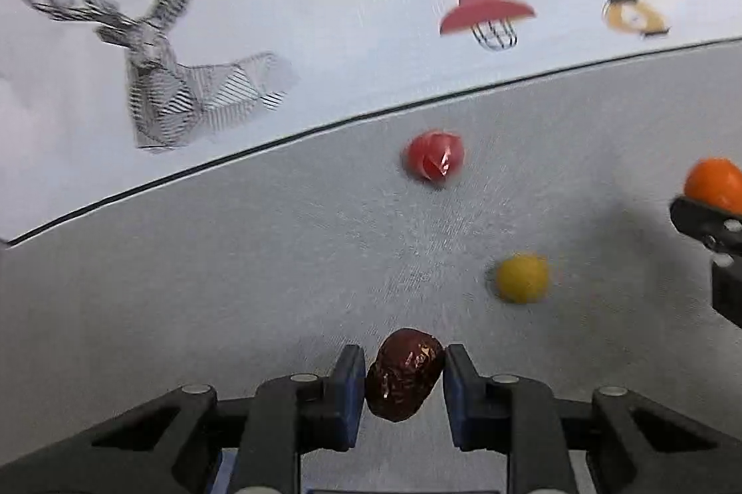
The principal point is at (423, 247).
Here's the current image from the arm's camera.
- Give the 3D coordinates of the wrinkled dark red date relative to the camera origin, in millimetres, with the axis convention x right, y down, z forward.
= [1, 34, 136]
